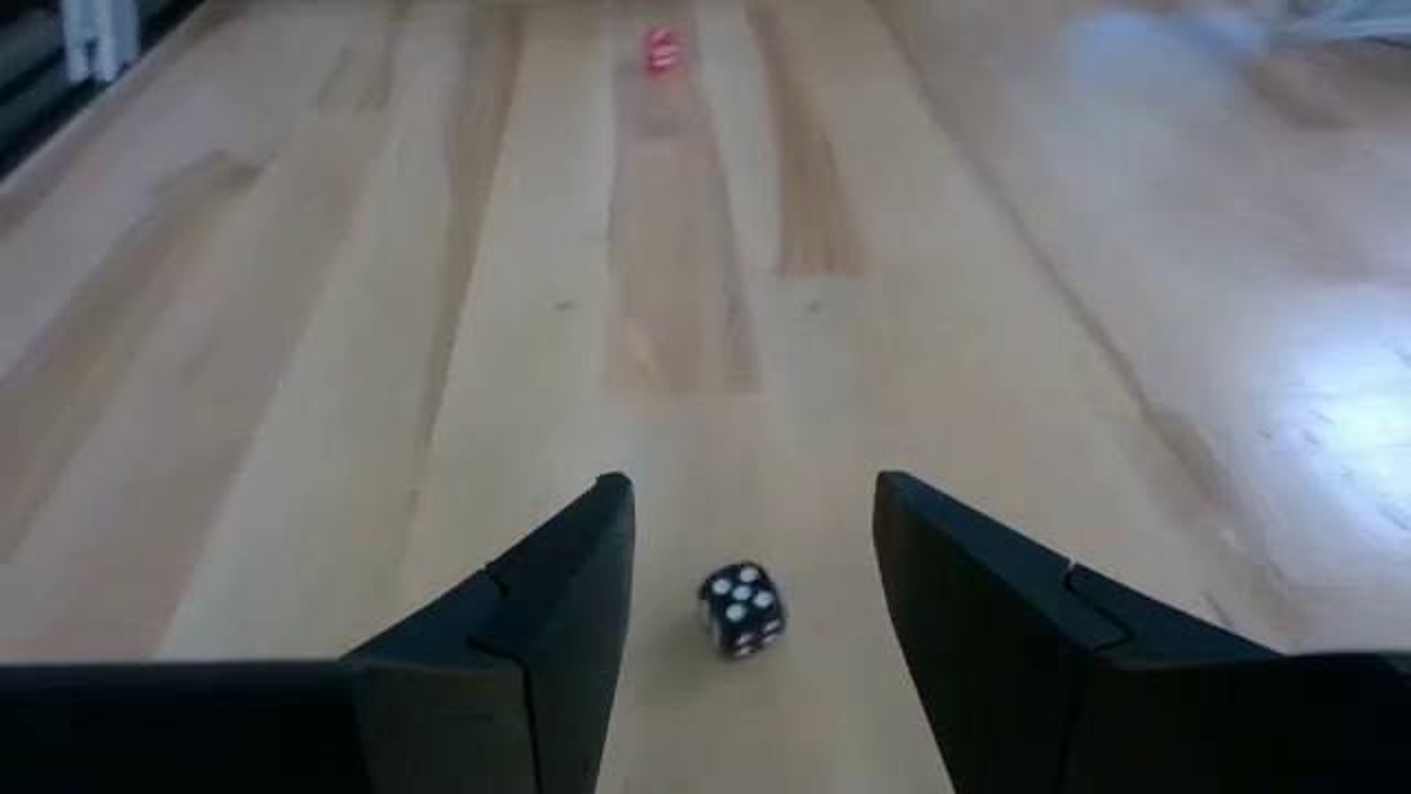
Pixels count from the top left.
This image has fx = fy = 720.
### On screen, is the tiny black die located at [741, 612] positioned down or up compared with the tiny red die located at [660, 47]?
down

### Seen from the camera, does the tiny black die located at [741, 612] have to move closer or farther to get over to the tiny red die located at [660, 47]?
farther

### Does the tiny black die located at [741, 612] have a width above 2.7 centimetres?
no

